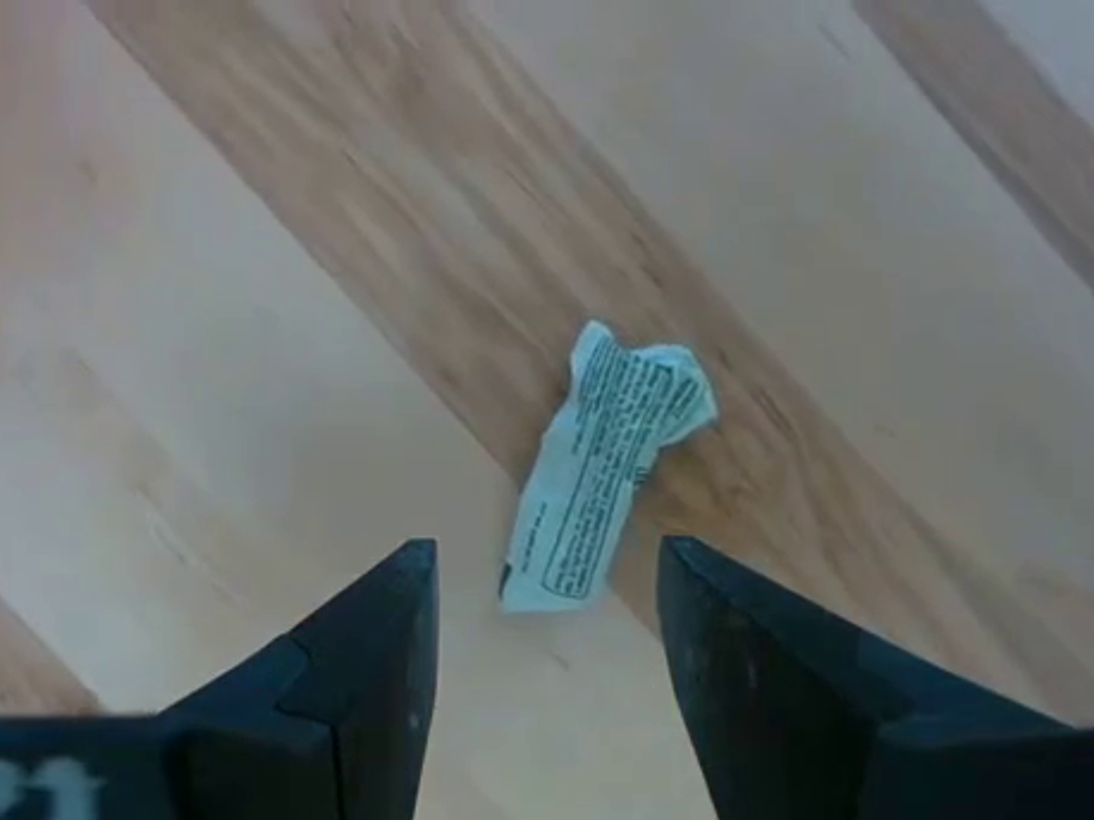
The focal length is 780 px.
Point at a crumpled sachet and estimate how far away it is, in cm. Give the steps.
Pixel: (605, 467)
Edges: (563, 610), (658, 344)
Span in pixels = √((658 − 563)² + (610 − 344)²) = 282 px
Actual span ≈ 4.6 cm
Depth = focal length × actual span / span in pixels = 780 × 4.6 / 282 = 12.7 cm
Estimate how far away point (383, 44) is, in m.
0.127
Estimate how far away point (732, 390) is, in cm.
13.0
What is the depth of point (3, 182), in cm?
13.4
